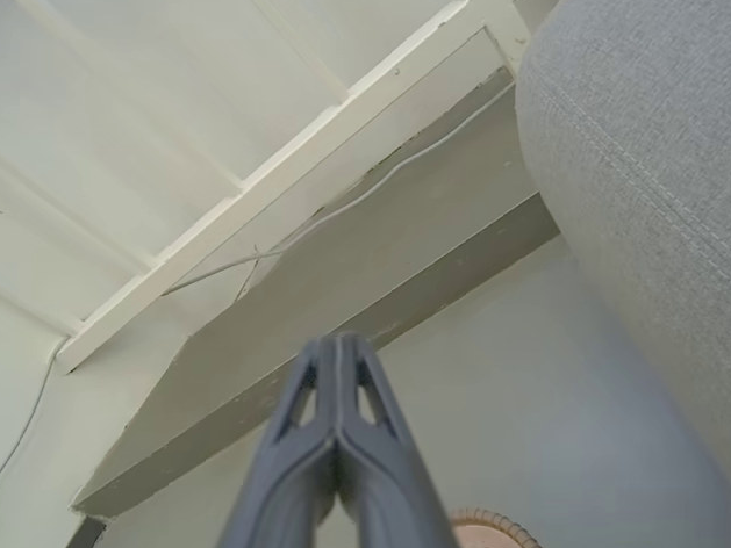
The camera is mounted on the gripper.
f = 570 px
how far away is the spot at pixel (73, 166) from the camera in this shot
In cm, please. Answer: Approximately 95.7 cm
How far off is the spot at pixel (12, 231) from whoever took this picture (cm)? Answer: Approximately 87.0 cm
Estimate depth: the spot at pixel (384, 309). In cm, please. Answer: Approximately 75.7 cm
